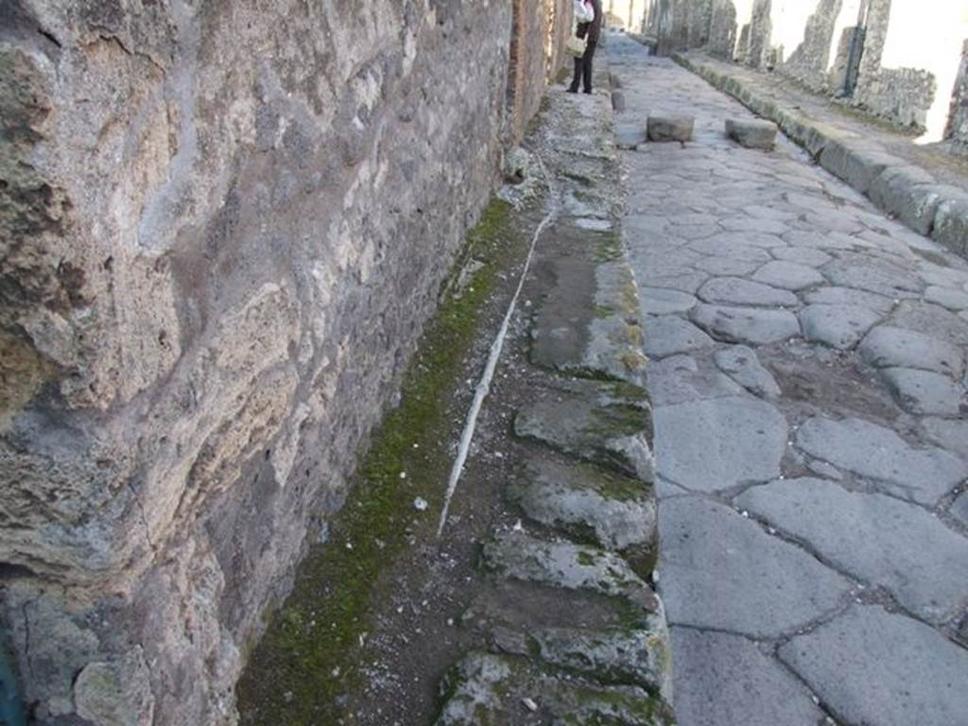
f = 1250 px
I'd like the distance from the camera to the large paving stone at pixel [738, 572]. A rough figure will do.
It's roughly 337 cm from the lens.

